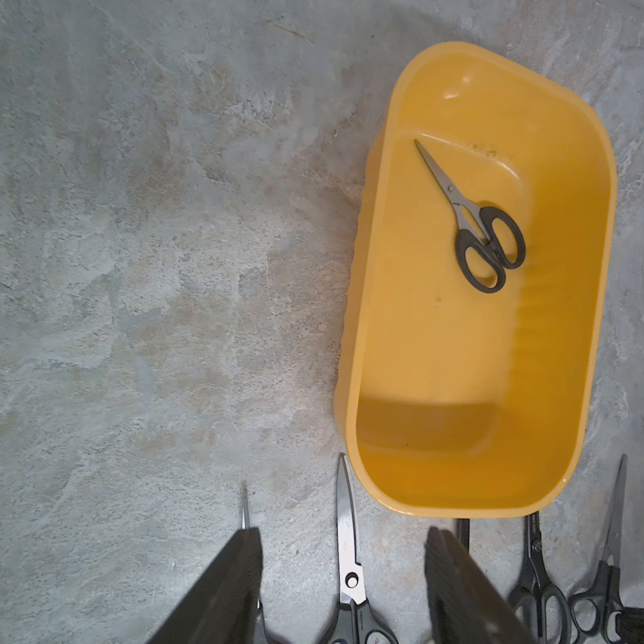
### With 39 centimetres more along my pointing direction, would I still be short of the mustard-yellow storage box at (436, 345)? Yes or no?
No.

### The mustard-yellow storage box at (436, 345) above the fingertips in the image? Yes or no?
Yes.

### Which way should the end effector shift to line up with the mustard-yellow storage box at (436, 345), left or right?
Right.

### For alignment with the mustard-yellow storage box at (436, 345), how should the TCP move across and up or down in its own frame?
6.4 centimetres to the right; 3.8 centimetres down.

